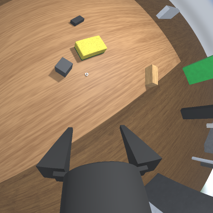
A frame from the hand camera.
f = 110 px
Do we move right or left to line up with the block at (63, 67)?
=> Relative to the gripper, the block at (63, 67) is on the left.
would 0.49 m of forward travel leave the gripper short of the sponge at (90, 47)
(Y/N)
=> N
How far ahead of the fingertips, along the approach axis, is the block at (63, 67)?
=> Moving straight along its axis, the tool tip reaches the level of the block at (63, 67) after 20.0 cm.
